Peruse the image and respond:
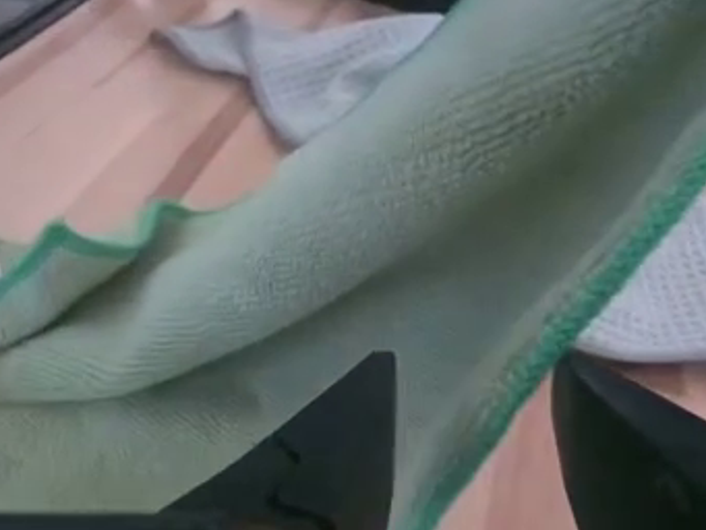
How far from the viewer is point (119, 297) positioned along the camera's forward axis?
24.7 cm

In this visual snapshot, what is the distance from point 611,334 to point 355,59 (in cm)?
22.0

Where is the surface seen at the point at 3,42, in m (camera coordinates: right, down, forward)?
(-0.205, -0.131, 0.410)

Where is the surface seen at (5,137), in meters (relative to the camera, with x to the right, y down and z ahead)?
(-0.175, -0.065, 0.354)

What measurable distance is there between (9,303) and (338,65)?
237mm

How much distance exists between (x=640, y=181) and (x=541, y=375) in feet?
0.11

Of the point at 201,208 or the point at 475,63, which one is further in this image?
the point at 201,208

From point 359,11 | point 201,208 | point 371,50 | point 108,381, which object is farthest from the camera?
point 359,11

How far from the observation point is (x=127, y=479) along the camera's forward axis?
225 mm

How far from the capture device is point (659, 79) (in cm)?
9.0

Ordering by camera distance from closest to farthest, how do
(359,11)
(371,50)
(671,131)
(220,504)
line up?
(220,504)
(671,131)
(371,50)
(359,11)

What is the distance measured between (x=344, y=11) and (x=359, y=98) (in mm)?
145

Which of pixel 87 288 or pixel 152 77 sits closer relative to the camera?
pixel 87 288

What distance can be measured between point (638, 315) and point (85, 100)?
1.037 ft

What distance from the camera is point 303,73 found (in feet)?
1.34

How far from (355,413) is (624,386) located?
3.6 cm

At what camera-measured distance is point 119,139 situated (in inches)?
14.40

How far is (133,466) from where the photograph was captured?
227mm

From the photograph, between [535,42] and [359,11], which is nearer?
[535,42]

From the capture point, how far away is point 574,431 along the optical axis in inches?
3.60

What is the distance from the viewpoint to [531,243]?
0.369ft

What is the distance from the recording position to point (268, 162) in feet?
1.22

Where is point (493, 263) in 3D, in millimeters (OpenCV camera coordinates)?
(26, 0, 120)
